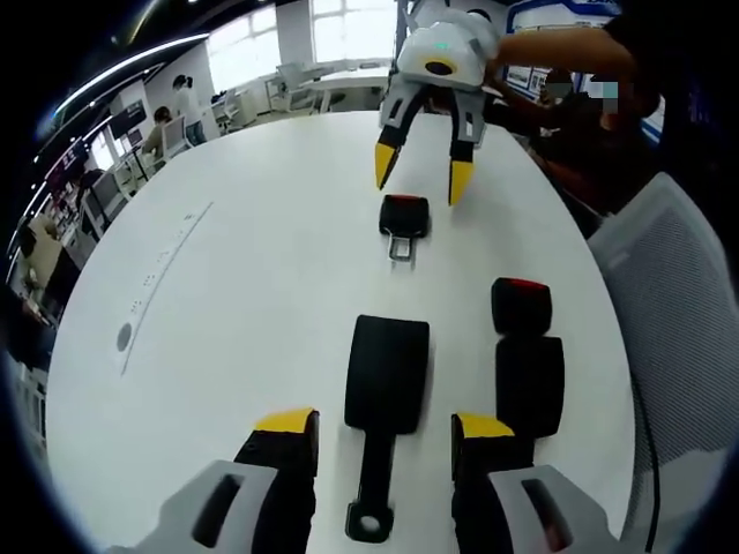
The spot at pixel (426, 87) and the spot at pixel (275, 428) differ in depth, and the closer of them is the spot at pixel (275, 428).
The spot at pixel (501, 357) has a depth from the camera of 156 millimetres.
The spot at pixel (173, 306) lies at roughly 207 millimetres from the camera.
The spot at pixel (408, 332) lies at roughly 157 millimetres from the camera.
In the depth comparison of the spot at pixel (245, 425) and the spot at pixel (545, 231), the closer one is the spot at pixel (245, 425).
